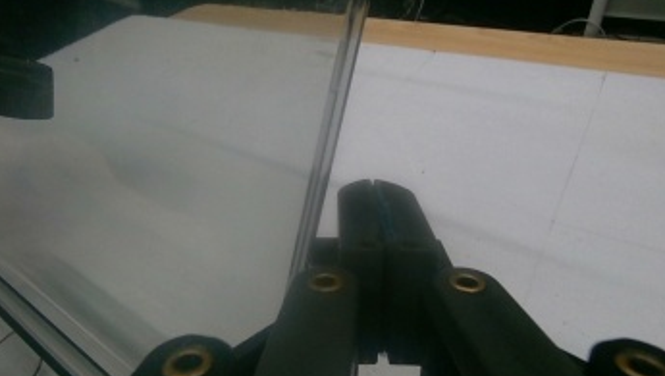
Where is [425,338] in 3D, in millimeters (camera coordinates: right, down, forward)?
(16, 26, 71)

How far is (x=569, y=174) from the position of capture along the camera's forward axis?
0.694ft

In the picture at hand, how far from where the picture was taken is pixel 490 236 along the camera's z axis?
0.19 metres

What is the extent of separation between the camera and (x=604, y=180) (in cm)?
20.5

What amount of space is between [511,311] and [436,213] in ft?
0.47

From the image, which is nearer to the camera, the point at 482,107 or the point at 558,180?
the point at 558,180

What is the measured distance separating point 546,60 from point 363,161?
0.551ft

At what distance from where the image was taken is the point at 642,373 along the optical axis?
0.05 metres

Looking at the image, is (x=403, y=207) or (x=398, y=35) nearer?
(x=403, y=207)

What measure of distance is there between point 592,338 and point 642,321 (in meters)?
0.02

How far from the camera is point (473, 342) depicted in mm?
56

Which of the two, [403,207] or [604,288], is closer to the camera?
[403,207]

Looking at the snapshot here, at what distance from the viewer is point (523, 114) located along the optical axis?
255 mm

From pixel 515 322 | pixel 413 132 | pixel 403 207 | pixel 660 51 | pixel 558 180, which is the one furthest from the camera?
pixel 660 51

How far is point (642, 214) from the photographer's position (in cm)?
18.5

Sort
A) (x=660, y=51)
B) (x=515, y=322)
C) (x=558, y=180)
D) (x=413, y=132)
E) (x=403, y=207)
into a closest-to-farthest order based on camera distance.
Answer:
(x=515, y=322)
(x=403, y=207)
(x=558, y=180)
(x=413, y=132)
(x=660, y=51)

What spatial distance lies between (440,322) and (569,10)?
157.7 cm

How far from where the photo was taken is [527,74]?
28.9 centimetres

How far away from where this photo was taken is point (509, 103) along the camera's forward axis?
0.872ft

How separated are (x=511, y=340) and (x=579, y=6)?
62.22 inches

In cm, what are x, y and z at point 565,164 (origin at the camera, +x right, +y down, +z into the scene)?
(12.2, -1.2, 21.7)

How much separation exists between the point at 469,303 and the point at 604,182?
0.18m

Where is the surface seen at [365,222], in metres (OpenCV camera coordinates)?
(0.007, 0.007, 0.087)
